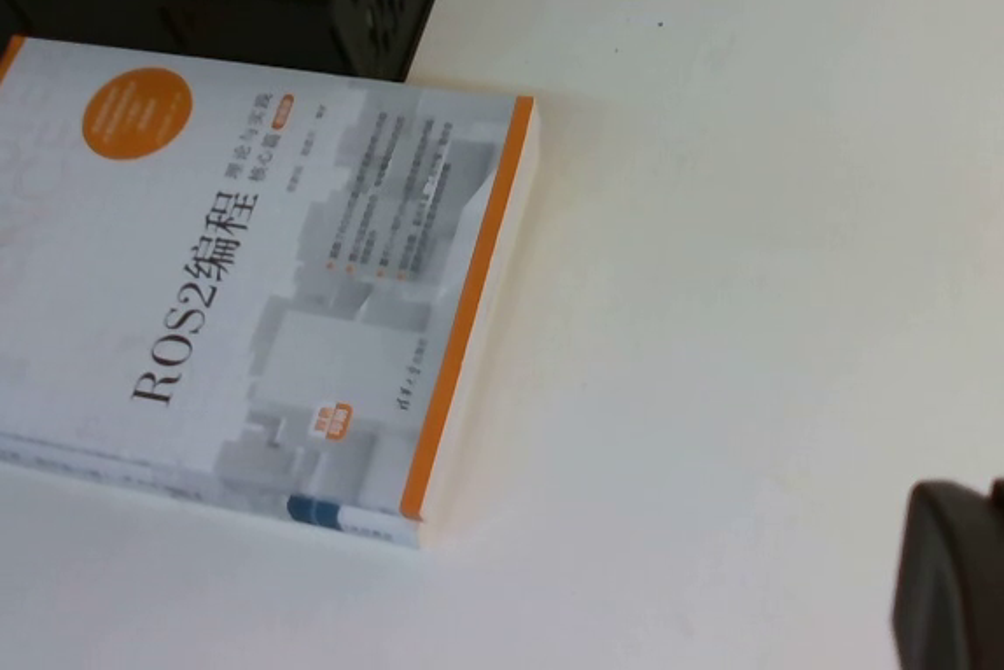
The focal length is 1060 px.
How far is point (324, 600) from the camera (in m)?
0.412
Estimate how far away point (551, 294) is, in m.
0.470
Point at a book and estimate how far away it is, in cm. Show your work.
Position in the image: (254, 258)
Endpoints: (221, 506), (274, 68)
Apparent size = √((274 - 221)² + (506 - 68)²) = 441 px
Actual size ≈ 19.7 cm
Depth = focal length × actual size / apparent size = 1060 × 19.7 / 441 = 47.4 cm
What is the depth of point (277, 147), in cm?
46.4
